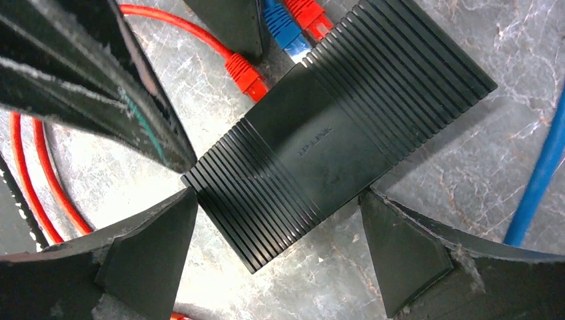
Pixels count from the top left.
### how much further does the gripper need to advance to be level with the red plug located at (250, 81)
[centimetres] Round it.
5 cm

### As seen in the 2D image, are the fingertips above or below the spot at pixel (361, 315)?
Above

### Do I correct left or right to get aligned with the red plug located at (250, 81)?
Left

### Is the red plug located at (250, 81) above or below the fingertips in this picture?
Above

